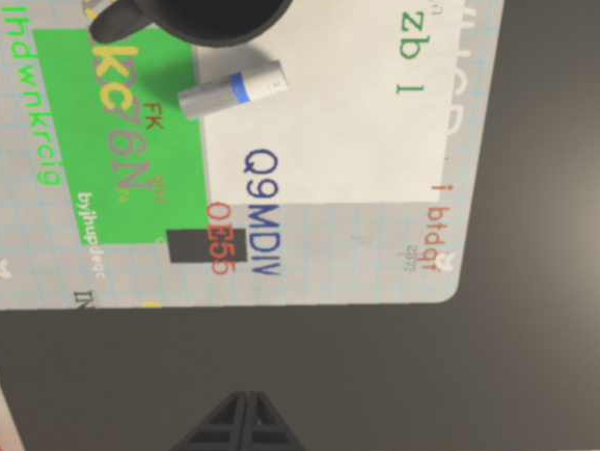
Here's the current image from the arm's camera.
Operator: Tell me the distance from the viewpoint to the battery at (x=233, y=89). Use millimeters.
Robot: 274
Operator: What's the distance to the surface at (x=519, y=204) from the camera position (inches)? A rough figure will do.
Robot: 13
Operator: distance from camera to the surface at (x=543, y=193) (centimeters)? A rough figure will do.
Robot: 33
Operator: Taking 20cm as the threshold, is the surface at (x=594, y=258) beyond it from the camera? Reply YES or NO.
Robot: YES
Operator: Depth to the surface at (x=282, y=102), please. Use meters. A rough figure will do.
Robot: 0.30
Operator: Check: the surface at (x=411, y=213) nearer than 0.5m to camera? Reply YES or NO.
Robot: YES
